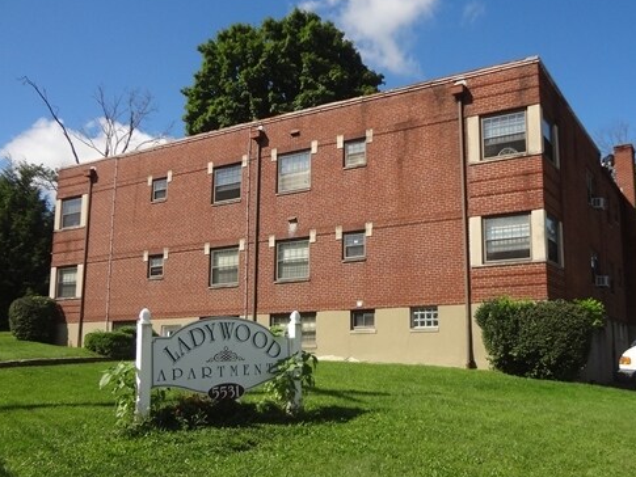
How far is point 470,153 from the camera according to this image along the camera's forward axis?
1800 cm

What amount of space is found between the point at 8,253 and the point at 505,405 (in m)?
25.5

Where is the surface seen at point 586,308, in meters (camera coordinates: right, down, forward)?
(7.09, 1.84, 16.23)

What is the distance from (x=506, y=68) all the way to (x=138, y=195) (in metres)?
14.8

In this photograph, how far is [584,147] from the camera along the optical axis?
22.3m

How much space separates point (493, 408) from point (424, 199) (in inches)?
379

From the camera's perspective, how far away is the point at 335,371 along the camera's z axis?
46.5ft

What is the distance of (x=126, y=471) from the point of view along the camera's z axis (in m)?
5.72

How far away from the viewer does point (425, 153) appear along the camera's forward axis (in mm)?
18767

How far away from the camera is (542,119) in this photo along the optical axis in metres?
17.4

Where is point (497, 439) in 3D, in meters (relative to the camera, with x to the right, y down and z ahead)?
(2.12, 2.37, 7.24)

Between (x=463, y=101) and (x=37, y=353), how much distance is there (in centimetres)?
1430

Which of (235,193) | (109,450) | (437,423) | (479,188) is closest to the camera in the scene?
(109,450)

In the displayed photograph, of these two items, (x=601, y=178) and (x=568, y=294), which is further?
(x=601, y=178)

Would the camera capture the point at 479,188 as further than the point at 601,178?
No

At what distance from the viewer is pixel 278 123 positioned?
72.9 ft

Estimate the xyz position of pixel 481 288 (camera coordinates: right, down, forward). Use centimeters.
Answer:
(447, 137, 1700)

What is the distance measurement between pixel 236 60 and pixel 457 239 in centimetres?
2353

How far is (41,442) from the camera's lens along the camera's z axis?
6712mm

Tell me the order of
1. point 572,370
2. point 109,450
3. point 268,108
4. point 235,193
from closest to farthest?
point 109,450 < point 572,370 < point 235,193 < point 268,108

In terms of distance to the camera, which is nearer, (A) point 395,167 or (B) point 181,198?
(A) point 395,167

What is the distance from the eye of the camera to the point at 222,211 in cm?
2281

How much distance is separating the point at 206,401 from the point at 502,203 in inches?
465
